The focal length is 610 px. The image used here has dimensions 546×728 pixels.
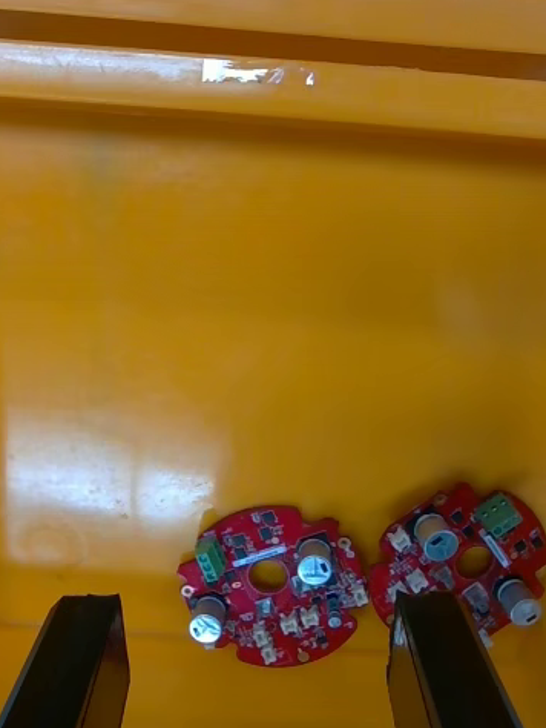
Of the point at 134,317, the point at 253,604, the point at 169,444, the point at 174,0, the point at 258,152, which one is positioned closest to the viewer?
the point at 174,0

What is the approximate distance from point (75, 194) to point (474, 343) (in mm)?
179

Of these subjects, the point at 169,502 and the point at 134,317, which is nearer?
the point at 134,317

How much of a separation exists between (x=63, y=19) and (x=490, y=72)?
11.9cm

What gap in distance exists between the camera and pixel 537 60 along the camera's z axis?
0.531ft

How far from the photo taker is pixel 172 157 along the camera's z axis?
232 millimetres

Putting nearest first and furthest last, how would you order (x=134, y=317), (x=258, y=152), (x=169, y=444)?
(x=258, y=152)
(x=134, y=317)
(x=169, y=444)

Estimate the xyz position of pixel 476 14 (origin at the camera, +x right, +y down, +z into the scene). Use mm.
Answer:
(54, -93, 155)

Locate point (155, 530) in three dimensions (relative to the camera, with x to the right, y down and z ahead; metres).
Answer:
(-0.059, 0.083, 0.305)

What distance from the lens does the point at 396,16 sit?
15.5cm

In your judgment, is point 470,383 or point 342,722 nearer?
point 470,383

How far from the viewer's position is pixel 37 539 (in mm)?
309

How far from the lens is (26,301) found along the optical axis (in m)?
0.257

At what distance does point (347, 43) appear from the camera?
160mm

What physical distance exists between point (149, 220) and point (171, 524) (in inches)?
5.94

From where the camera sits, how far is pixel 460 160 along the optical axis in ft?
0.758

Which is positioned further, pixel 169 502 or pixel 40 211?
pixel 169 502

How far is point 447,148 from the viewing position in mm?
229

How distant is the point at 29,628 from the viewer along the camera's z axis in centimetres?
33.2

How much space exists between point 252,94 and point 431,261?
11.5 centimetres

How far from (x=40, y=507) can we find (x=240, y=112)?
0.222 meters

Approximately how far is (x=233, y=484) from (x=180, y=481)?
0.085 ft

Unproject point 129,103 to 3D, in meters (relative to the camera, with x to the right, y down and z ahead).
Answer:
(-0.041, -0.075, 0.169)
